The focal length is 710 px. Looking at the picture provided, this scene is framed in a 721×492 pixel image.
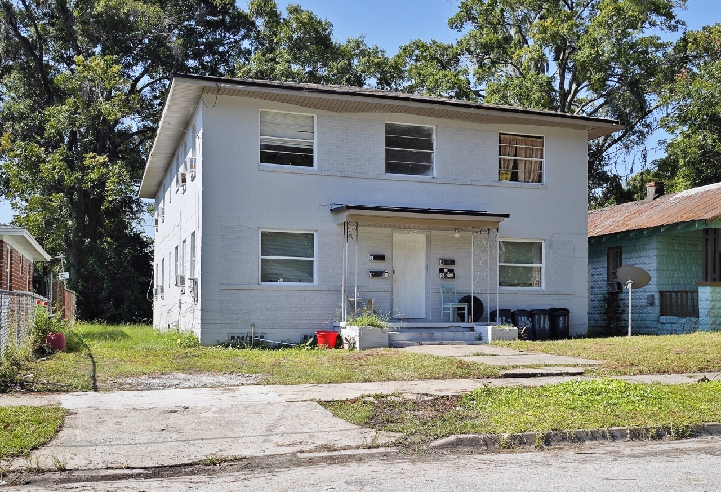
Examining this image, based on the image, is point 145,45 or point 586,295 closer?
point 586,295

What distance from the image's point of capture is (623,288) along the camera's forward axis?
72.7 ft

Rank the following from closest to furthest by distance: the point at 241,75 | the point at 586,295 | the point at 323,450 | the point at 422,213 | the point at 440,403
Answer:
the point at 323,450 → the point at 440,403 → the point at 422,213 → the point at 586,295 → the point at 241,75

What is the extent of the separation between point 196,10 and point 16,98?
32.5 ft

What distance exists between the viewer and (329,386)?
1023 cm

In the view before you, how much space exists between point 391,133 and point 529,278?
544cm

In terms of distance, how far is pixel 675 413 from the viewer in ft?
26.2

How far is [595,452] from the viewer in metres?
6.81

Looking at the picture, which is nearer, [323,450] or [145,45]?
[323,450]

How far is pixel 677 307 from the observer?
20.2 m

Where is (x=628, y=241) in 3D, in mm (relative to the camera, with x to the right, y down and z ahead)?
(8448, -142, 22469)

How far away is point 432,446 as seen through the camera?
6.96 meters

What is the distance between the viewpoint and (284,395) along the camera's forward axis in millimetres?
9398

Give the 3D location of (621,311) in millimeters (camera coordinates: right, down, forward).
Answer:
(8234, 2065, 22562)

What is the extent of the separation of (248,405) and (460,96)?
91.4 ft

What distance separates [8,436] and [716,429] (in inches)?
284

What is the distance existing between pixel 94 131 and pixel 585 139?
76.6 feet

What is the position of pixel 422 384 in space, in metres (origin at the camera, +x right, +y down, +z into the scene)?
(0.89, 1.99, 10.30)

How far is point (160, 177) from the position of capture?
27.7 m

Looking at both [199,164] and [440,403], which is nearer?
[440,403]

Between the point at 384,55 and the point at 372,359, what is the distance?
999 inches

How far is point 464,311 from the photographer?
1808cm

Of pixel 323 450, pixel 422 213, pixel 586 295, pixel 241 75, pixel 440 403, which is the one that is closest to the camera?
pixel 323 450
